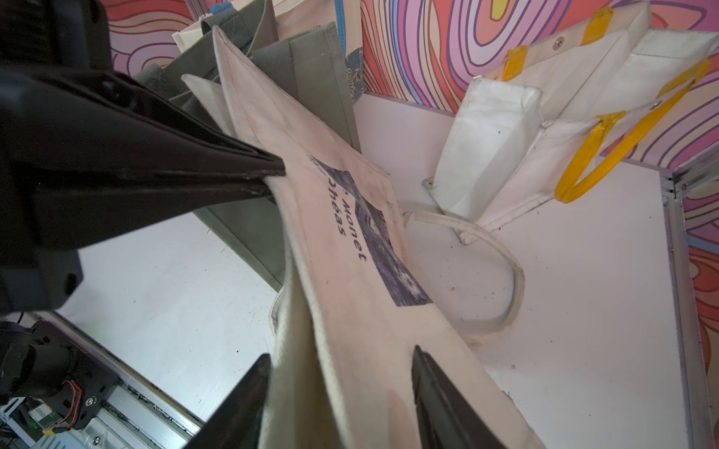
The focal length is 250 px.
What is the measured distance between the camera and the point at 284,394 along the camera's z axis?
0.256ft

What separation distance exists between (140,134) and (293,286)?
68 mm

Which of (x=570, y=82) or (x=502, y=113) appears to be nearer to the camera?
(x=502, y=113)

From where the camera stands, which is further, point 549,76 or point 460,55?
point 460,55

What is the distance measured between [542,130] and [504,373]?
1.045ft

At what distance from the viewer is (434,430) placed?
0.246 ft

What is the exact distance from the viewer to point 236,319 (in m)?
0.43

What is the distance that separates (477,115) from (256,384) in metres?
0.40

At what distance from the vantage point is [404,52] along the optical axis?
1.909 feet

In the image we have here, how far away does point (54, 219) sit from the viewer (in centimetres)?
7.3

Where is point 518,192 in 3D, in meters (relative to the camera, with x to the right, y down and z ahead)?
(0.270, -0.047, 0.397)

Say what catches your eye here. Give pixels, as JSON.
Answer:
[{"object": "canvas bag", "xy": [350, 240]}]

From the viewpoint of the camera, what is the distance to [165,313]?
1.450 ft

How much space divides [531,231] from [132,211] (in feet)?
1.85

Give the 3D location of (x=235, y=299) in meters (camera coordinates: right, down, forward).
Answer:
(-0.199, 0.125, 0.445)

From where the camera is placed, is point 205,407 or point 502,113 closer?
point 502,113

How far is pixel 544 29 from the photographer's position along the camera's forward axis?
0.45 metres

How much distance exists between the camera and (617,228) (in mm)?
461
